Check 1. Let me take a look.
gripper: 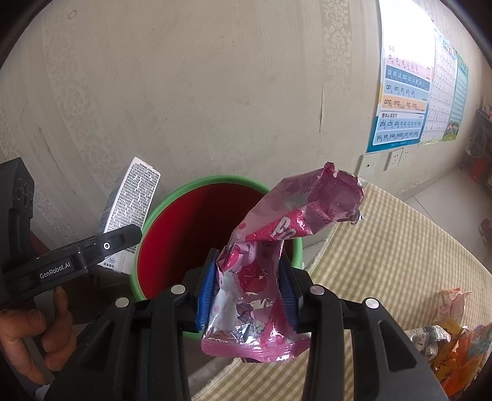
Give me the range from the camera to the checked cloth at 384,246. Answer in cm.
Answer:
The distance between the camera and the checked cloth at 384,246 comes out to 22.2 cm.
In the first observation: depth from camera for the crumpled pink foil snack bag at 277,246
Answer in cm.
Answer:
The crumpled pink foil snack bag at 277,246 is at a depth of 10.7 cm.
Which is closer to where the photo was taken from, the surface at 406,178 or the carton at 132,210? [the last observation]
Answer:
Of the surface at 406,178 and the carton at 132,210, the one in front from the camera's view is the carton at 132,210.
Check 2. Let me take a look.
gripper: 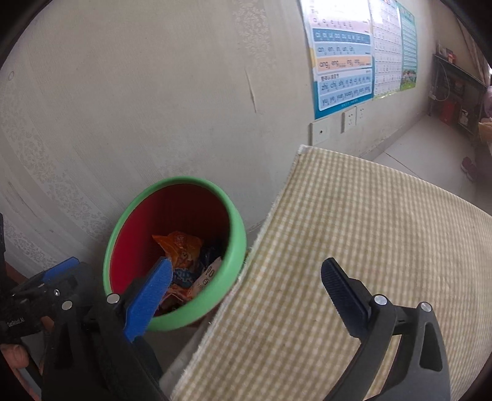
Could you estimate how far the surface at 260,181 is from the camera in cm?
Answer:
Looking through the camera, the surface at 260,181 is about 56.2 cm away.
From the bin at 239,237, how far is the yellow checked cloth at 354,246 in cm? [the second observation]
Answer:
The yellow checked cloth at 354,246 lies at a distance from the bin at 239,237 of about 14.4 cm.
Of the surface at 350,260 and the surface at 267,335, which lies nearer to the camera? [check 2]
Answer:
For the surface at 350,260 versus the surface at 267,335, closer to the camera is the surface at 267,335.
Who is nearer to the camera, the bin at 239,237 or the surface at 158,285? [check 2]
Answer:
Of the two, the bin at 239,237 and the surface at 158,285, the one nearest the camera is the surface at 158,285.
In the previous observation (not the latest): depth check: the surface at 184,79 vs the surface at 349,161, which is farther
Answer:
Checking the surface at 184,79 against the surface at 349,161, the farther from the camera turns out to be the surface at 349,161.
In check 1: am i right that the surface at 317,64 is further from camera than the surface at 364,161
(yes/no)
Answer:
No
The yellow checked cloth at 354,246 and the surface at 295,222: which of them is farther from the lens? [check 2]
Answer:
Of the yellow checked cloth at 354,246 and the surface at 295,222, the one farther from the camera is the surface at 295,222.
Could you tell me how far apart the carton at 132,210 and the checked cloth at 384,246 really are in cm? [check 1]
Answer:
The checked cloth at 384,246 lies at a distance from the carton at 132,210 of about 32.5 cm.
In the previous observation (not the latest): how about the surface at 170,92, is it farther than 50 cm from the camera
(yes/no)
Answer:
No
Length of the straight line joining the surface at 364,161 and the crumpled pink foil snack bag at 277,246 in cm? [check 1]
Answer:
distance from the surface at 364,161 to the crumpled pink foil snack bag at 277,246 is roughly 55.9 cm
